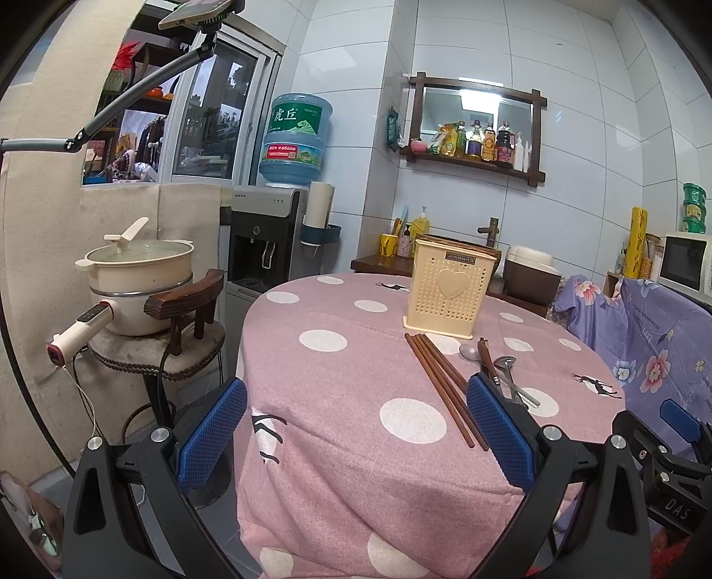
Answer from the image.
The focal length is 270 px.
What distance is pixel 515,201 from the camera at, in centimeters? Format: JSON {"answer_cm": 115.9}
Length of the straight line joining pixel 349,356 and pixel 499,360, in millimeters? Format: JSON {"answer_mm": 242}
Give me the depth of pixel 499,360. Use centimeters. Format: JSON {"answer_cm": 38.9}
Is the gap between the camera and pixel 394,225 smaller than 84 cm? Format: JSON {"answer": false}
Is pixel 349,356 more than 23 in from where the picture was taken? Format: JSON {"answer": false}
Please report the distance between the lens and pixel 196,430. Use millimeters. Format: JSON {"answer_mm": 68}
